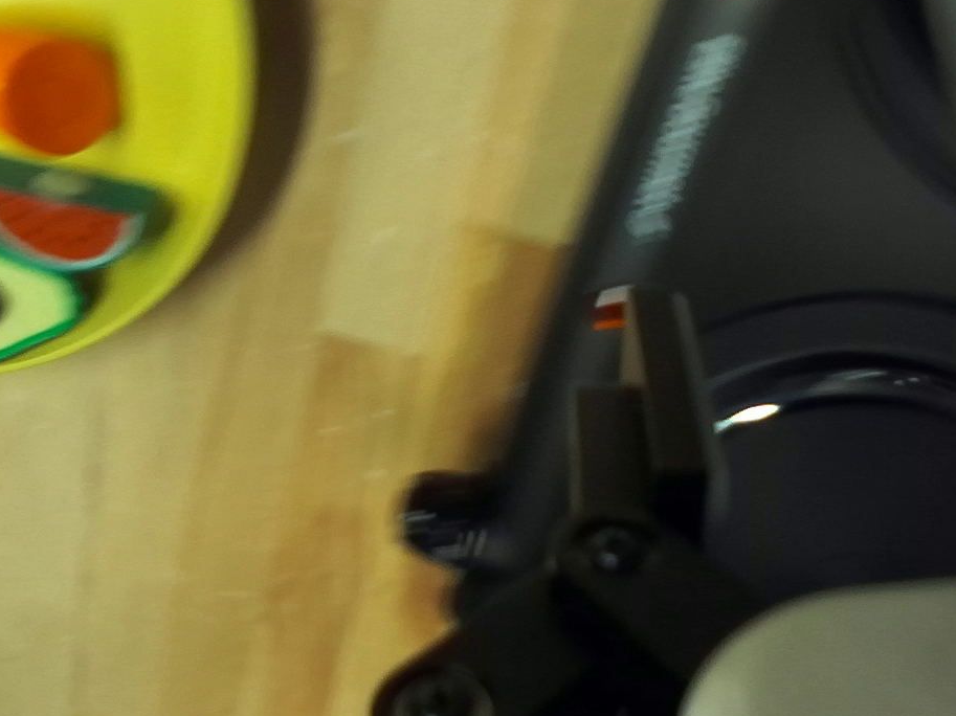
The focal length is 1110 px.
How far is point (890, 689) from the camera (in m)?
0.07
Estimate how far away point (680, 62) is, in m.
0.27
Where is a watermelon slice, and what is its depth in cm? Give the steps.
Pixel: (63, 218)
Endpoints: (49, 267), (66, 167)
Apparent size = sqrt((66 - 49)^2 + (267 - 167)^2) = 101 px
Physical size ≈ 3.0 cm
Distance from the camera = focal length * physical size / apparent size = 1110 * 3.0 / 101 = 33.0 cm
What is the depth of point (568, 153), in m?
0.34
